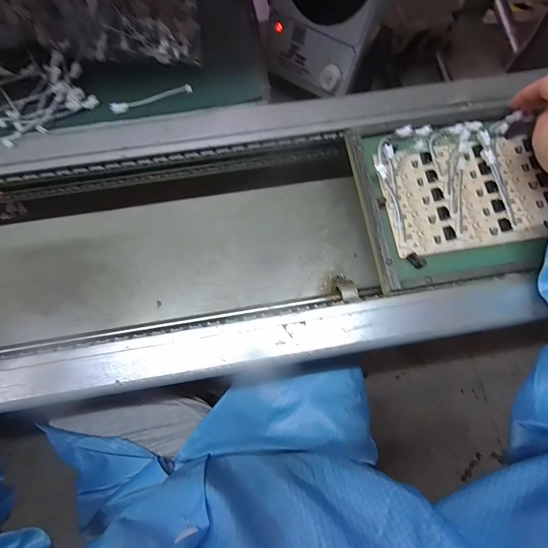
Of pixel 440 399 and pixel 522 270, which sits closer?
pixel 522 270

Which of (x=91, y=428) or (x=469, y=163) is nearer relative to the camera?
(x=469, y=163)

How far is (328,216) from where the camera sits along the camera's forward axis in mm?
438

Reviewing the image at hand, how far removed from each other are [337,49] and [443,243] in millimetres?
288

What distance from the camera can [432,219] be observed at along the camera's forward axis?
32.3 centimetres

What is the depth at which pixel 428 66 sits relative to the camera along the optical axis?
49.7cm

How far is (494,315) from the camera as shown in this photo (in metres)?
0.291

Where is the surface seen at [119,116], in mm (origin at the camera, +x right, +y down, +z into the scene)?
(-189, -192, 348)

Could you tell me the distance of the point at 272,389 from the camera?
479mm

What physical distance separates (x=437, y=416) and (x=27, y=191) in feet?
3.852

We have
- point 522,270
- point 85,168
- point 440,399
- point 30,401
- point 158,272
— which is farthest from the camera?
point 440,399

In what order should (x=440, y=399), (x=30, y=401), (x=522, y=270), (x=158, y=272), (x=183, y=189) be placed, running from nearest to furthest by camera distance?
(x=30, y=401) → (x=522, y=270) → (x=158, y=272) → (x=183, y=189) → (x=440, y=399)

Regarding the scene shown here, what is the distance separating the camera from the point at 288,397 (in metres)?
0.467

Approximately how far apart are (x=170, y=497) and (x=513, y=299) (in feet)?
1.315

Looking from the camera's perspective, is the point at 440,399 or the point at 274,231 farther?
the point at 440,399

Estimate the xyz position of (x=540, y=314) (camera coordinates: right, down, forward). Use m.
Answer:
(0.271, 0.041, 0.290)

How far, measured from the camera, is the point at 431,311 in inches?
11.53

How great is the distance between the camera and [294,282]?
414 millimetres

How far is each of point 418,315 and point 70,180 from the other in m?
0.434

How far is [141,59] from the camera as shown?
35.7 cm

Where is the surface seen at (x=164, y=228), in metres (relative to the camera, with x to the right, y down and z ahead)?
(-0.162, -0.067, 0.421)

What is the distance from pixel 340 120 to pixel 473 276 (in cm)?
23.7
